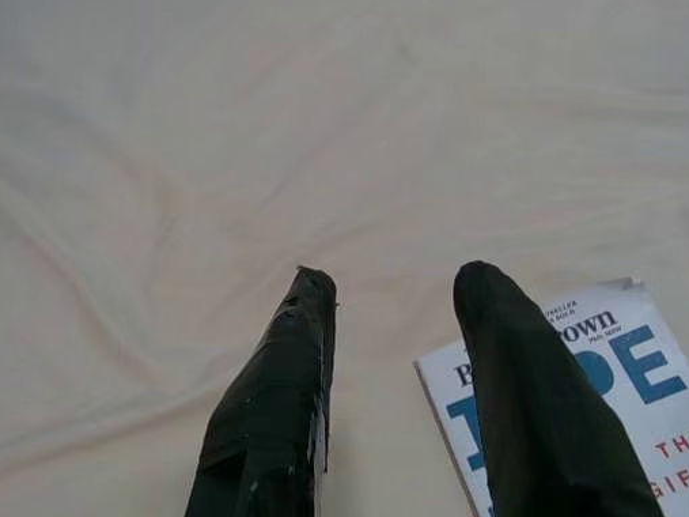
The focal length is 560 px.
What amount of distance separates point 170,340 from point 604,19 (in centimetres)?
48.6

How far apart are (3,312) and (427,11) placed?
48.1 centimetres

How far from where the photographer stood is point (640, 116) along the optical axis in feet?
1.482

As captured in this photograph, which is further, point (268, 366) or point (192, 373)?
point (192, 373)

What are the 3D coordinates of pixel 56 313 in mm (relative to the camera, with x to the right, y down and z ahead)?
(-219, 42, 421)

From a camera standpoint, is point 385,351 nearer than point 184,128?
Yes

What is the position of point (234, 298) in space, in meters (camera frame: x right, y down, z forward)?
(-0.081, 0.030, 0.409)

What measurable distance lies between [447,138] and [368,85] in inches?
3.98

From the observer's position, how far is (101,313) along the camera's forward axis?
16.37 inches

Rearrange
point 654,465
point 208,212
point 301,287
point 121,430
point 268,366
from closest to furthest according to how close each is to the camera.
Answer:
point 268,366, point 301,287, point 654,465, point 121,430, point 208,212

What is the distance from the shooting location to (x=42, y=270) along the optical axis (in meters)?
0.444

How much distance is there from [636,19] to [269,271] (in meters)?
0.418

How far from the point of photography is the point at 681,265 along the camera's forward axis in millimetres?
376

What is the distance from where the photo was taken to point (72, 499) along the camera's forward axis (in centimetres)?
35.1

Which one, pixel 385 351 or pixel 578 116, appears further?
pixel 578 116

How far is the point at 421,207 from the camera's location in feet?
1.412

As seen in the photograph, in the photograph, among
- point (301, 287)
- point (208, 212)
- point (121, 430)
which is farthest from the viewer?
point (208, 212)

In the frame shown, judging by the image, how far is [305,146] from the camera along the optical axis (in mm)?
481

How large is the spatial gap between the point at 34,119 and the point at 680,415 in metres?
0.594

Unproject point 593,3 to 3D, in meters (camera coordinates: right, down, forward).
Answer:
(0.246, -0.252, 0.537)

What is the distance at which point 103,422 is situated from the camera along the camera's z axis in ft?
1.224

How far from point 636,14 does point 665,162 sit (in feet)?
0.615

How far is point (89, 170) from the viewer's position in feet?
1.630
